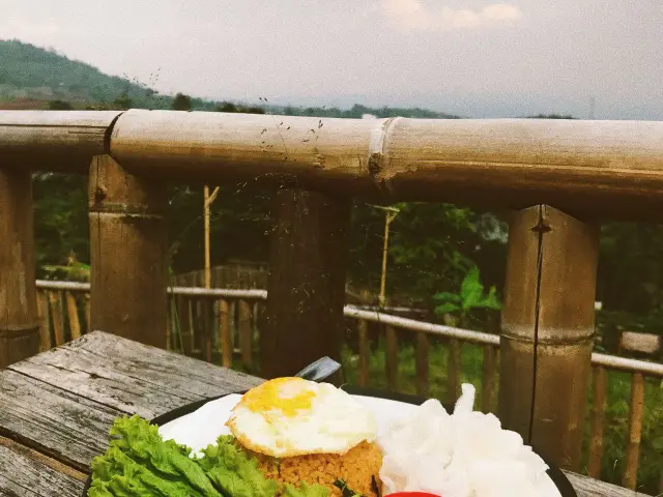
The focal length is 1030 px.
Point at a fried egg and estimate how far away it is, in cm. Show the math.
Pixel: (300, 419)
Edges: (230, 416), (376, 422)
Size in pixels = √((376 - 230)² + (422 - 416)²) = 146 px
Physical size ≈ 10.2 cm
Distance from the camera = focal length × physical size / size in pixels = 1030 × 10.2 / 146 = 72.0 cm
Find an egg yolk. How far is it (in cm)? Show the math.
Pixel: (279, 397)
Edges: (241, 400), (314, 393)
Size in pixels = √((314 - 241)² + (400 - 393)²) = 73 px
Physical size ≈ 5.2 cm
Distance from the camera = focal length × physical size / size in pixels = 1030 × 5.2 / 73 = 73.4 cm
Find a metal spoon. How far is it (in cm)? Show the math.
Pixel: (319, 370)
Edges: (294, 375), (340, 364)
Size in pixels = √((340 - 294)² + (375 - 364)²) = 47 px
Physical size ≈ 3.7 cm
Distance from the camera = focal length × physical size / size in pixels = 1030 × 3.7 / 47 = 81.1 cm
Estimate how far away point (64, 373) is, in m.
0.99
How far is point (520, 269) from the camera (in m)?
0.94
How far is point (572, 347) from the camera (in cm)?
94.3
